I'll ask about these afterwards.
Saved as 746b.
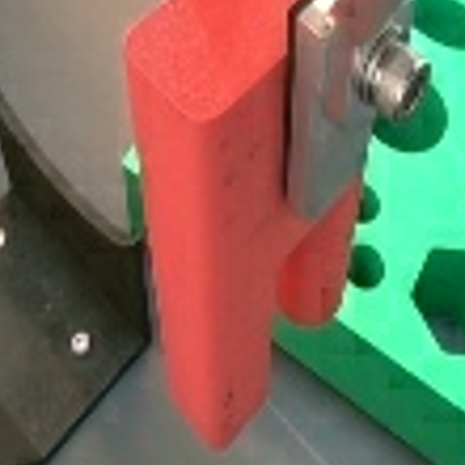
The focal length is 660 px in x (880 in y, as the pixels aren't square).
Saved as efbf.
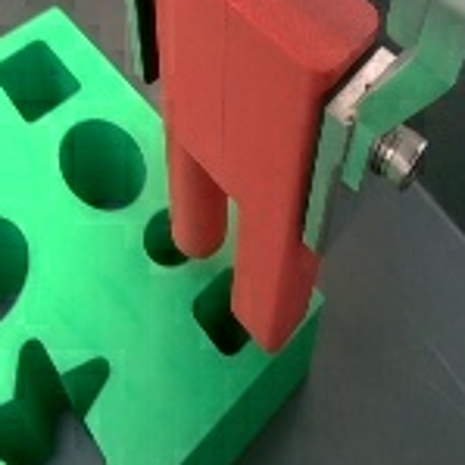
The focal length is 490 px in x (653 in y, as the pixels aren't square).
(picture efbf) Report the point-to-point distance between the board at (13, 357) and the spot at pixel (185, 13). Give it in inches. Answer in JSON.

{"result_in": 5.1}

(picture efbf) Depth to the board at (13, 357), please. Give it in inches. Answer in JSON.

{"result_in": 7.6}

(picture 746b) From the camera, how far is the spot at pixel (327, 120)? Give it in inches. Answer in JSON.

{"result_in": 5.0}

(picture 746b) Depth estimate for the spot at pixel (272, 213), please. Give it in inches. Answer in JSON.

{"result_in": 5.7}

